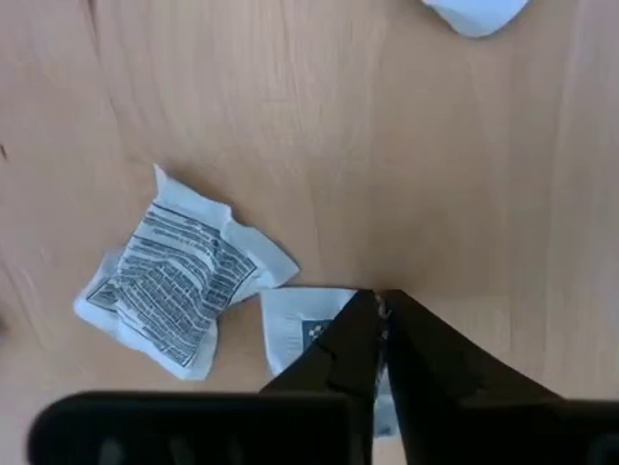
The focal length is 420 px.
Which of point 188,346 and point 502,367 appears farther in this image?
point 188,346

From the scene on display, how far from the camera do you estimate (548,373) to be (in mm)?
111

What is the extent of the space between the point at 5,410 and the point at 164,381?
6.0 centimetres

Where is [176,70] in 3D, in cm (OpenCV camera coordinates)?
(-3.0, -3.7, 9.6)

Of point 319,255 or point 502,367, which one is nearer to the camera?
point 502,367

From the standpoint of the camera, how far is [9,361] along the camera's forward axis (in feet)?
0.44

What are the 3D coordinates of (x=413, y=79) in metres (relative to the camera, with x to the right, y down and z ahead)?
(0.022, -0.033, 0.088)

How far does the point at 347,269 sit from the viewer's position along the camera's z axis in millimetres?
106

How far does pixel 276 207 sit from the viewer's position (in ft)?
0.33

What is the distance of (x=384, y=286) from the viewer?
10.6 cm

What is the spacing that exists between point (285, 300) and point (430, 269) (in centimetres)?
3.8

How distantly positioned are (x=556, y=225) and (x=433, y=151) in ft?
0.11

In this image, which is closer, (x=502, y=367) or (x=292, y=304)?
(x=502, y=367)

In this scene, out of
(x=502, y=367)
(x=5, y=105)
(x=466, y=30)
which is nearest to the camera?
(x=502, y=367)

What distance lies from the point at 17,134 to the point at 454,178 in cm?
10.9

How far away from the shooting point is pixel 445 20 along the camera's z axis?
0.09 metres

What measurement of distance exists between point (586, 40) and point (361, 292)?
0.07m

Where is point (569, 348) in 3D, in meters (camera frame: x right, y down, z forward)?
(0.069, 0.031, 0.107)

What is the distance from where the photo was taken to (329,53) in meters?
0.09

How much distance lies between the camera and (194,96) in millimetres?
96

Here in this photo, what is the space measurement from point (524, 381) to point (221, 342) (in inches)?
3.29

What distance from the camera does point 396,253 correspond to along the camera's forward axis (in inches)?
4.02

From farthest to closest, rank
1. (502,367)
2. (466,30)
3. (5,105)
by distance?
(5,105) → (466,30) → (502,367)
